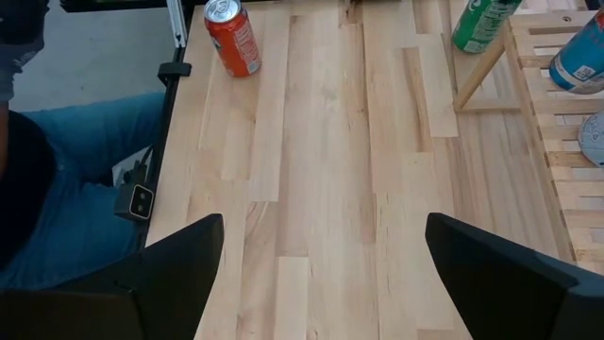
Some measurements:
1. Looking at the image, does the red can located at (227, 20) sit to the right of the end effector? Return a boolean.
false
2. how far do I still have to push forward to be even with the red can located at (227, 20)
38.5 cm
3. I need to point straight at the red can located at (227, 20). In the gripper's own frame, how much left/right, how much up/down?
left: 11.2 cm, up: 10.5 cm
